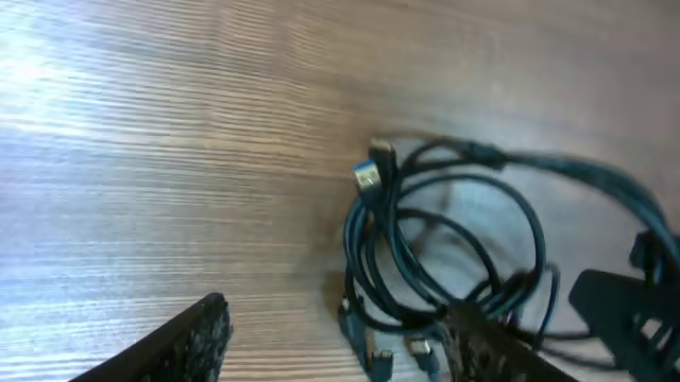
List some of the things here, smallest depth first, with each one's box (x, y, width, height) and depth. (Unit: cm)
- black plastic part: [629, 230, 51, 55]; 15.3 cm
- black USB cable: [343, 138, 337, 232]; 19.9 cm
- black plastic part: [369, 144, 28, 40]; 21.2 cm
- black plastic part: [338, 305, 32, 69]; 23.3 cm
- black plastic part: [461, 141, 47, 29]; 23.7 cm
- black plastic part: [413, 349, 27, 27]; 25.7 cm

